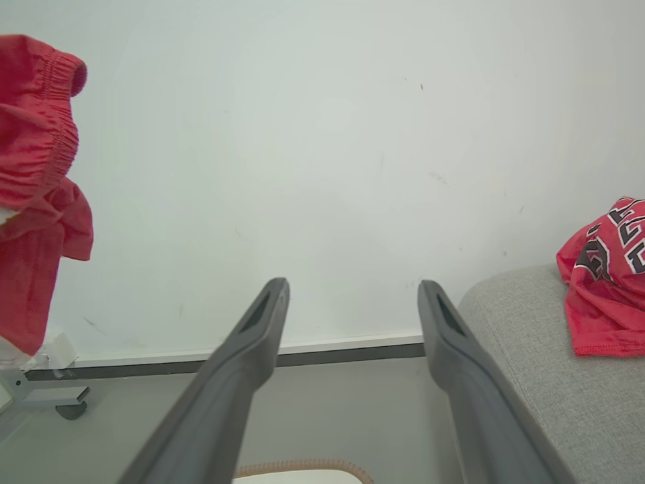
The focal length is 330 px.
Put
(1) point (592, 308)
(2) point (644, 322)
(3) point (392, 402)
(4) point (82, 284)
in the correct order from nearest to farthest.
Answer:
(2) point (644, 322), (1) point (592, 308), (3) point (392, 402), (4) point (82, 284)

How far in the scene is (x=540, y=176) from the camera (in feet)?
1.938

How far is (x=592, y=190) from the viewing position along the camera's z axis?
22.85 inches

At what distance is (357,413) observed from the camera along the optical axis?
0.666m

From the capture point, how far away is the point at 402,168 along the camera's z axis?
2.070ft

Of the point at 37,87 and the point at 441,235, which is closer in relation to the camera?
the point at 37,87

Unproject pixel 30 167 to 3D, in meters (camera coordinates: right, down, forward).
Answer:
(-0.187, -0.047, 0.226)

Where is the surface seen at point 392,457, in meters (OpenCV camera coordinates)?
(0.126, 0.395, 0.558)

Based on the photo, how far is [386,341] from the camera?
762 millimetres

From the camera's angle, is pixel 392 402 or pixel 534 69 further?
pixel 392 402

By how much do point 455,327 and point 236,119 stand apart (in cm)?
65.0

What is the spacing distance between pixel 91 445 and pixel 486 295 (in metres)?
0.898

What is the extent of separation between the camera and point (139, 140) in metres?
0.696

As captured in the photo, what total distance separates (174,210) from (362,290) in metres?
0.442

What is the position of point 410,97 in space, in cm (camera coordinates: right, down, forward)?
(15.4, -25.5, 58.6)

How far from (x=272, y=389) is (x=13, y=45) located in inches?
29.15

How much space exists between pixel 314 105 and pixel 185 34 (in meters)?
0.250

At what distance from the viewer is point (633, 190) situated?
22.10 inches

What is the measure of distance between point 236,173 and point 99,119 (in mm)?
285

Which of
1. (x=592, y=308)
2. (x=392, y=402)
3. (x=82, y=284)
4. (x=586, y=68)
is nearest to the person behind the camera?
(x=592, y=308)

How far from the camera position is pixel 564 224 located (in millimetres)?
612

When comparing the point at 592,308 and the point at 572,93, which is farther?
the point at 572,93

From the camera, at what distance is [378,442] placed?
0.592 meters
